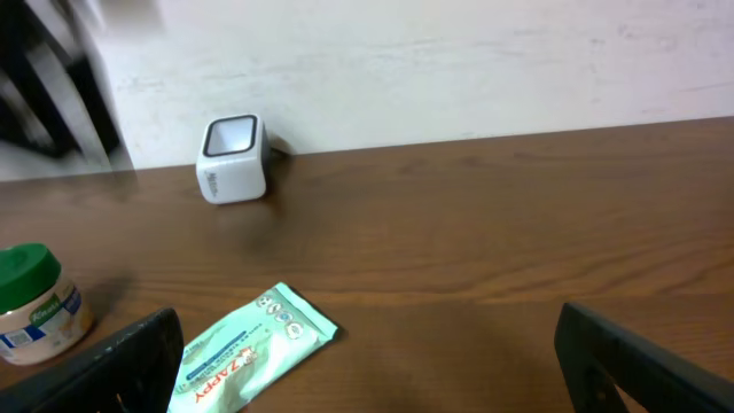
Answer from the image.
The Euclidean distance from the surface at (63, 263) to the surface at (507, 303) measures 489 mm.
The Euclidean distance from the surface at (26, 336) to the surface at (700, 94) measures 850 mm.
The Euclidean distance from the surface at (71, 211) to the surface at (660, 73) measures 889 mm.
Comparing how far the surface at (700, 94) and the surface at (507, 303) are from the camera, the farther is the surface at (700, 94).
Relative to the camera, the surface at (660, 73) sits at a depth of 537 mm.
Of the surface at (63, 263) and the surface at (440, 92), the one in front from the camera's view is the surface at (63, 263).
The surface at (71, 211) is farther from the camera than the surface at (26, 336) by 259 mm.
